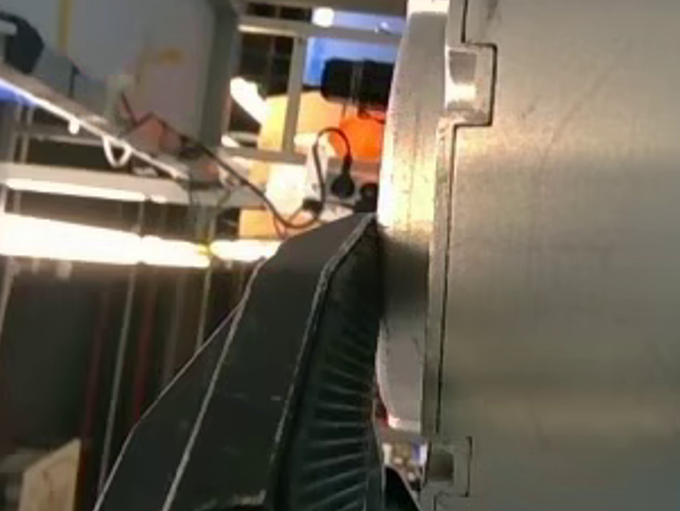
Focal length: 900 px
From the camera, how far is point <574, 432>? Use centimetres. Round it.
9
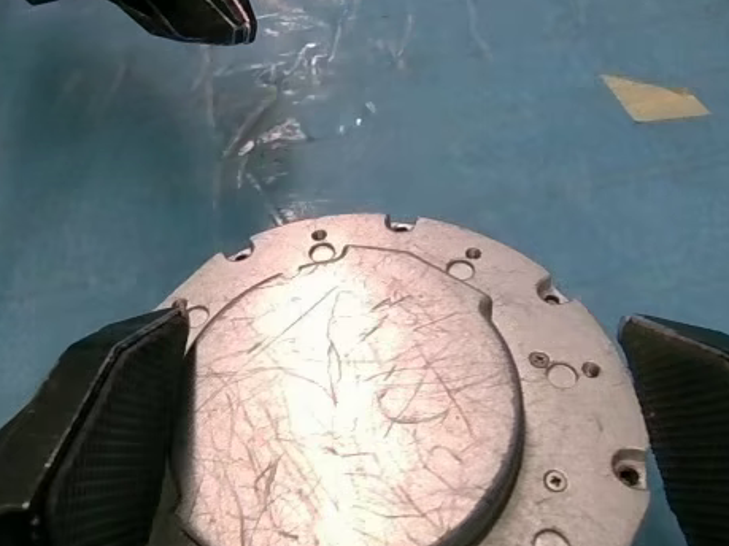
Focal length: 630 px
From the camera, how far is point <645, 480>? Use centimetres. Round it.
8
